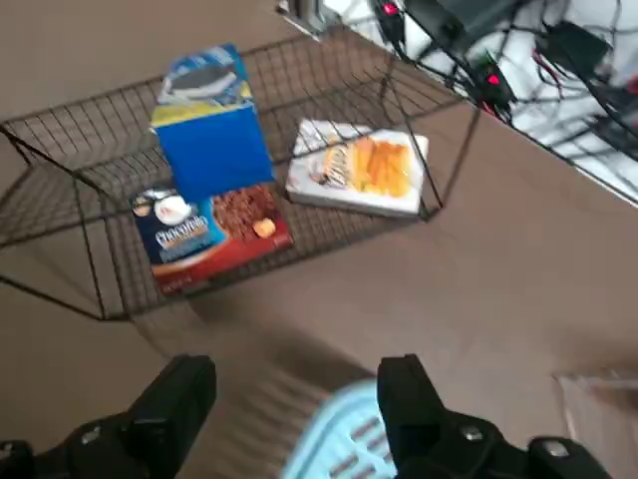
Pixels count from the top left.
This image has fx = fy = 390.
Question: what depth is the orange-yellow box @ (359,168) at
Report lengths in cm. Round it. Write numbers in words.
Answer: Forty-six centimetres.

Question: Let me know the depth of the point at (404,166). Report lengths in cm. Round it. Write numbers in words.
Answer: Forty-six centimetres.

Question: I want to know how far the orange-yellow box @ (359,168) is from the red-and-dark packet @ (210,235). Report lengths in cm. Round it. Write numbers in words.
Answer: Nineteen centimetres.

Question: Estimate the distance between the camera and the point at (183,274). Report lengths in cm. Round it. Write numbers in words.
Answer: Forty-two centimetres.

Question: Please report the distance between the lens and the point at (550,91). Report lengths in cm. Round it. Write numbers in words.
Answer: Fifty-three centimetres.

